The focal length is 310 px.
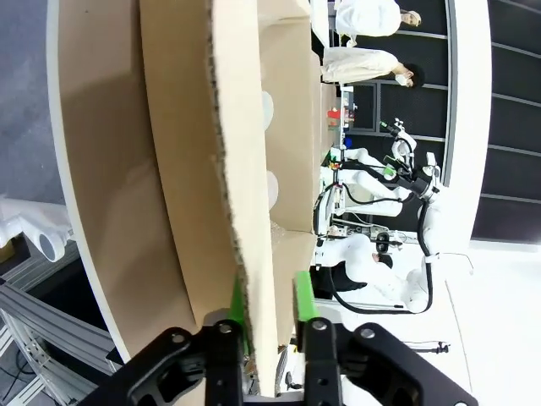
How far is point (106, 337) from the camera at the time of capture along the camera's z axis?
488mm

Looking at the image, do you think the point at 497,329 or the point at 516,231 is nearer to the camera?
the point at 497,329

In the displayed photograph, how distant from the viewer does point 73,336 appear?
480 mm

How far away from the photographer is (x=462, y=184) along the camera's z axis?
4.335m

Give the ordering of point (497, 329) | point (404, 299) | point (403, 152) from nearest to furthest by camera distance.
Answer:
point (404, 299), point (403, 152), point (497, 329)

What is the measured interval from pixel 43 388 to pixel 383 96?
5211mm

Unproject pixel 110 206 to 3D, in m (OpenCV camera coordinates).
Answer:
(-0.109, -0.001, 0.191)

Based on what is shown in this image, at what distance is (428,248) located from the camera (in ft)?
3.221

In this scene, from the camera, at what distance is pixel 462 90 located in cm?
373.8

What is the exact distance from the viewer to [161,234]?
0.794ft

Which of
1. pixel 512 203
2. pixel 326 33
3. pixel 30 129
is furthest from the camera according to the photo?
pixel 512 203

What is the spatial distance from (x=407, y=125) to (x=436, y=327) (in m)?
3.141

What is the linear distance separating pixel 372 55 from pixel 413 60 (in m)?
2.811

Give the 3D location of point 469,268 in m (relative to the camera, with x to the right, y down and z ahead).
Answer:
(3.317, 1.013, 4.284)

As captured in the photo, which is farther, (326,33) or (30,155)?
(326,33)

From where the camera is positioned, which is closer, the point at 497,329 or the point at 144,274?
the point at 144,274

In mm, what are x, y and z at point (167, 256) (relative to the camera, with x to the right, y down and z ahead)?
(-87, 42, 249)

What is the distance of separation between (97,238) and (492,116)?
532.6 centimetres

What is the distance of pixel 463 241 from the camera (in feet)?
15.411

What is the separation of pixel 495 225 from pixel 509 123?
6.145ft

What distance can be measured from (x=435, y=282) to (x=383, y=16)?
267.5cm

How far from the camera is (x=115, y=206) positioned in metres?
0.195

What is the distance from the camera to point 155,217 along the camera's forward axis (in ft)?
0.768
